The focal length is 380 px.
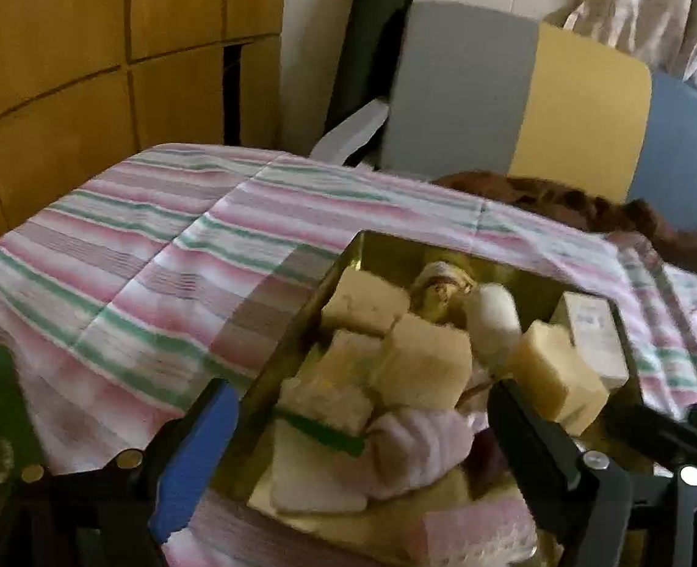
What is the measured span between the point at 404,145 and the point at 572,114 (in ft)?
1.619

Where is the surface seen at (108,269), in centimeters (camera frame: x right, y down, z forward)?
(-26.6, -1.4, 35.5)

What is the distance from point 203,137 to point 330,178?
0.641 m

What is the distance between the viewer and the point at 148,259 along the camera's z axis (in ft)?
1.218

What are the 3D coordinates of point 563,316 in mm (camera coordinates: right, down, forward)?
(188, 30, 291)

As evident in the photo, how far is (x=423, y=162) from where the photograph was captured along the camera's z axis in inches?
39.83

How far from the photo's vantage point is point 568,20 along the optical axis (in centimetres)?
81.6

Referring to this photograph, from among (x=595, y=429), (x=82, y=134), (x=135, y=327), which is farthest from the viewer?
(x=82, y=134)

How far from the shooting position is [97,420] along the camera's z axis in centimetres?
22.6

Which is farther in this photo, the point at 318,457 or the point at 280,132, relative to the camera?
the point at 280,132

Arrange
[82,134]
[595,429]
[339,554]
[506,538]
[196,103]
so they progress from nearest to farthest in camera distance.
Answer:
[506,538], [339,554], [595,429], [82,134], [196,103]

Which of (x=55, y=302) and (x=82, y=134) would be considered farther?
(x=82, y=134)

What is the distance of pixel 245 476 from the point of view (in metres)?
0.206

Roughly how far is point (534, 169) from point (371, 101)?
506 mm

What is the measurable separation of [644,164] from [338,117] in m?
0.958

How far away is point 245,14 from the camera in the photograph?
91.1 cm

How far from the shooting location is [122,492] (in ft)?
0.199

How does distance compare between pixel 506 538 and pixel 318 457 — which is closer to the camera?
pixel 506 538

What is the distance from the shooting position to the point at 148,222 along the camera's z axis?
428mm

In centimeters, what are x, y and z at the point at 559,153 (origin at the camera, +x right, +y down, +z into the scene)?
(58.1, -35.8, 87.2)

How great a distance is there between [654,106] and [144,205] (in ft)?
4.128

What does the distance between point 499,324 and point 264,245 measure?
0.856 feet

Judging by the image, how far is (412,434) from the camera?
7.65 inches
